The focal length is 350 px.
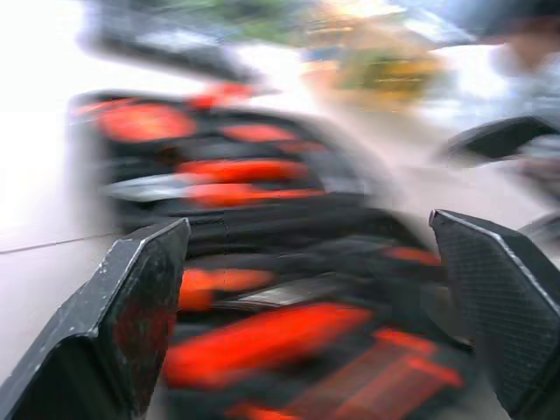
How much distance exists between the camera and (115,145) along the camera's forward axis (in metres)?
0.227

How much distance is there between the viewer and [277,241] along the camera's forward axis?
212 mm

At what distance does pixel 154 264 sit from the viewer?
0.240 ft

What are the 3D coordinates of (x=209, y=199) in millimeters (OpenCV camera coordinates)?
(-45, -6, 213)

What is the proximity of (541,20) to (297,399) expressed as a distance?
99.3 centimetres

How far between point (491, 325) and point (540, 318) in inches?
0.54

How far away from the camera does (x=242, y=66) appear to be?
470mm

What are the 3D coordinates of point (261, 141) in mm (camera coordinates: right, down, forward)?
(-18, -58, 293)

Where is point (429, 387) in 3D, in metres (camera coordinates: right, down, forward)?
(0.076, 0.093, 0.178)

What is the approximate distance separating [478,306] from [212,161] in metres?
0.201

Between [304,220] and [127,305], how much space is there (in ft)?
0.577

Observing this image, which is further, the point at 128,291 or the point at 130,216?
the point at 130,216

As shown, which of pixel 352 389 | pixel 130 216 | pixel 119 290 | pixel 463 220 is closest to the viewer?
pixel 119 290

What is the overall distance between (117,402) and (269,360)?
0.102 m

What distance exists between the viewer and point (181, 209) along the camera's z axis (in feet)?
0.658

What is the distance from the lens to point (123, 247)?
0.070 meters

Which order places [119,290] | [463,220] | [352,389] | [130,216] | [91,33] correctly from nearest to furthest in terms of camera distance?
[119,290] → [463,220] → [352,389] → [130,216] → [91,33]

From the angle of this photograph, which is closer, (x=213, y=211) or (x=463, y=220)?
(x=463, y=220)

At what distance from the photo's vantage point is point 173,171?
22.6 cm

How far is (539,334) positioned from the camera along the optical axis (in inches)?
2.28

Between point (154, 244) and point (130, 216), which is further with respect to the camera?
point (130, 216)

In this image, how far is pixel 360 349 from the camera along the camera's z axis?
180 mm

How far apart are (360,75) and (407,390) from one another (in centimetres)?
48.2
